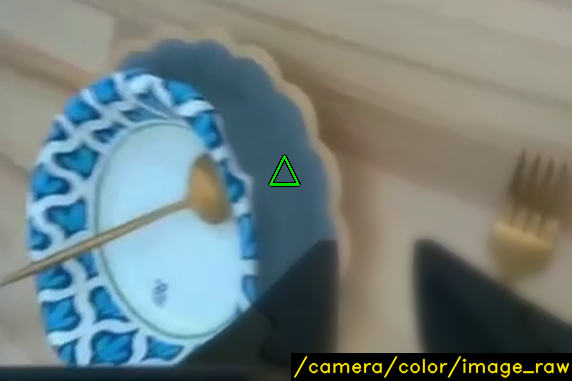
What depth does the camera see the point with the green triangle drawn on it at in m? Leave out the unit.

0.253

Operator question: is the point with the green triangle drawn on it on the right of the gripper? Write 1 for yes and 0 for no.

0

